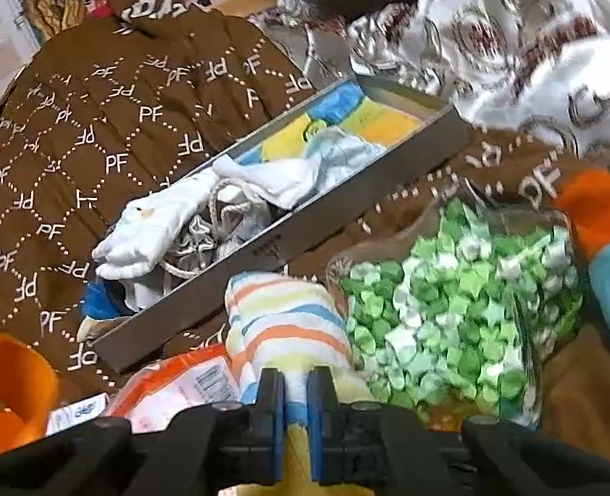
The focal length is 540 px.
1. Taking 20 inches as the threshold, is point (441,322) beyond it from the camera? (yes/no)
no
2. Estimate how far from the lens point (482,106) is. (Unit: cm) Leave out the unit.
42
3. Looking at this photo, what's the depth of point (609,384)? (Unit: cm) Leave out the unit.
20
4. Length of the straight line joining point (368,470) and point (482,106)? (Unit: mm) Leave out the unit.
391
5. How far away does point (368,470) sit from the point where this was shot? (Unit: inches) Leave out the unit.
4
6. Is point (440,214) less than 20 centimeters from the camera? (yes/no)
no
